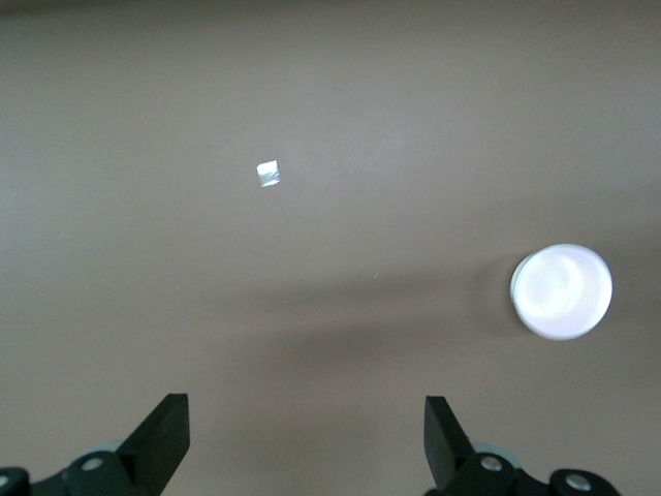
### Give me the depth of the spot at <379, 314>. (in inches) Answer in a sentence.
The distance from the camera to the spot at <379, 314> comes out to 22.5 inches.

### Judging from the image, how far is the spot at <370, 115> from the spot at <171, 178>? (in inches) Answer in a sentence.
The actual distance between the spot at <370, 115> and the spot at <171, 178> is close to 11.4 inches.

### Depth of the spot at <595, 408> from the viewer? (in inches) Answer in a sentence.
The z-distance from the camera to the spot at <595, 408> is 22.7 inches.

### What distance is there between the spot at <633, 81> and the spot at <379, 314>? (in inches) Answer in a sentence.
The direct distance between the spot at <633, 81> and the spot at <379, 314> works out to 18.0 inches.

